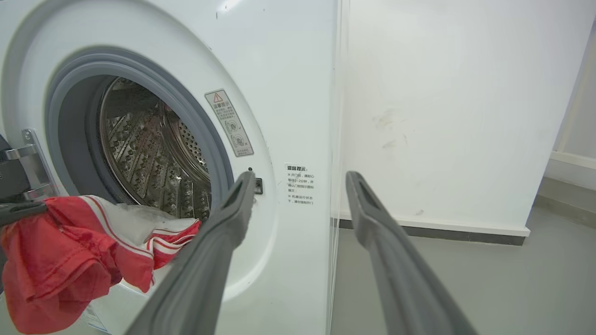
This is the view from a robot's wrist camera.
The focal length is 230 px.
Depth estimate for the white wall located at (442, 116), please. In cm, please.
Looks like 74.5 cm.
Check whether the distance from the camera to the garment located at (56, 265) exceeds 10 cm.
Yes.
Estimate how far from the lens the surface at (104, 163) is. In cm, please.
Estimated at 46.2 cm.
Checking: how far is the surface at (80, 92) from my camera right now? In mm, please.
Around 348 mm.
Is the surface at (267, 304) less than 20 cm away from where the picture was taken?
No.
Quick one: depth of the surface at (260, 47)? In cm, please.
The camera is 21.8 cm from the surface at (260, 47).
